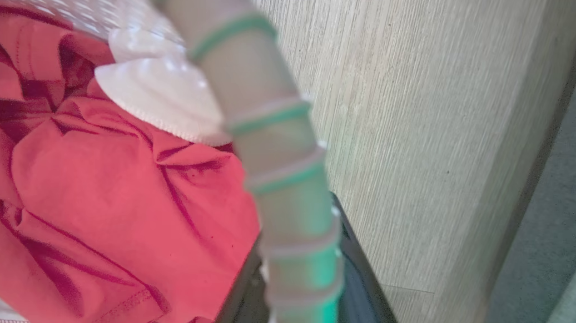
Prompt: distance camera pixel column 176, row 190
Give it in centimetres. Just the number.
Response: 15.5

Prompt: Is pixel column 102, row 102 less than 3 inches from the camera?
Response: nope

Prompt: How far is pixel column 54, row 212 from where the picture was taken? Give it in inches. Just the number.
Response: 5.9

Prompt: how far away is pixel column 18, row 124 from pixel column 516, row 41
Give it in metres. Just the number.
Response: 0.322

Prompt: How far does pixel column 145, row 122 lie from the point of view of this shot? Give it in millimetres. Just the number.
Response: 147

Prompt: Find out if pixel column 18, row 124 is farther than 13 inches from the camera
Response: nope

